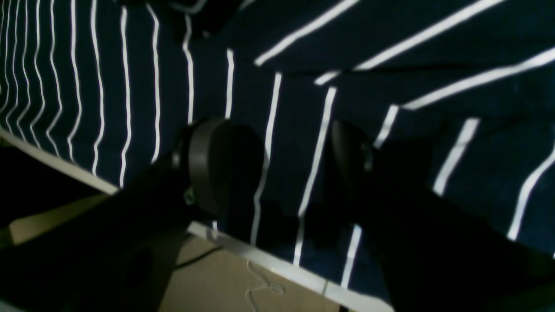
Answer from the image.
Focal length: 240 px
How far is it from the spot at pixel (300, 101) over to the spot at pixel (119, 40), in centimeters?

12.8cm

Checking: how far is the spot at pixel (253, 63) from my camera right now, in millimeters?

105mm

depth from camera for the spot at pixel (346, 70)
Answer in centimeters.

9.2cm

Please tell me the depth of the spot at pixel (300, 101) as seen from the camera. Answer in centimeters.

10.0cm

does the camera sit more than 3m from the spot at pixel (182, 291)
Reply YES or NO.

NO

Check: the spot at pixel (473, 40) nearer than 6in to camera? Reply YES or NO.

YES

